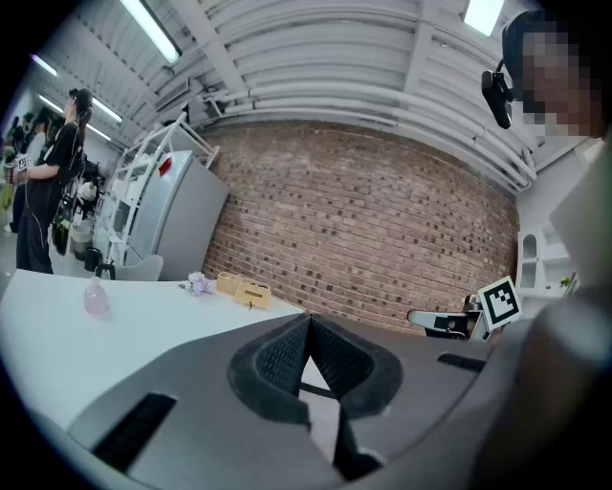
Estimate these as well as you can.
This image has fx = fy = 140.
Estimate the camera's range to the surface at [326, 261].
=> 109.7 cm.
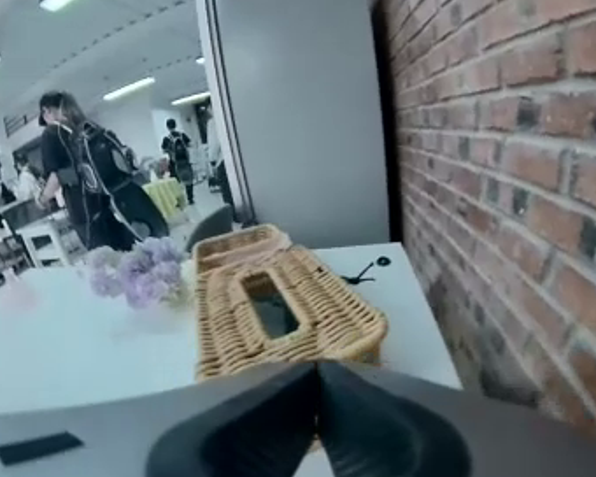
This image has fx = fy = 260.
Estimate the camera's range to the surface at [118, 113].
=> 431.5 cm.
